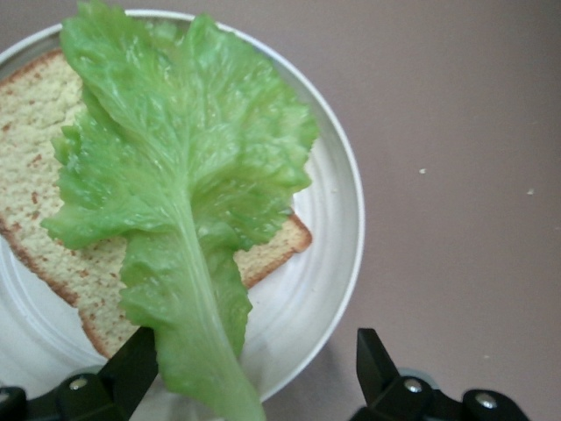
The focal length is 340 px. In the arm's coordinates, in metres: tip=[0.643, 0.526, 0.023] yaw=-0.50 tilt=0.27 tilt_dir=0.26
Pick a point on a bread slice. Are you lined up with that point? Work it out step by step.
Bread slice: pixel (43, 183)
Going straight down, the gripper lands at: (256, 327)
Gap right in the image ≈ -0.096 m
Gap up in the image ≈ 0.072 m
Image right, in the arm's axes = (cos(yaw), sin(yaw)) = (cos(-0.50), sin(-0.50)) = (0.878, -0.479)
Image up, in the arm's axes = (-sin(yaw), cos(yaw)) = (0.479, 0.878)
Move = gap right · image right + gap up · image up = -0.096 · (0.878, -0.479) + 0.072 · (0.479, 0.878) = (-0.050, 0.109) m
New position = tip + move = (0.643, 0.526) + (-0.050, 0.109) = (0.593, 0.635) m
Length of the move = √((-0.050)² + 0.109²) = 0.120 m
Lined up (within 0.02 m)? 0.120 ≥ 0.02, so no
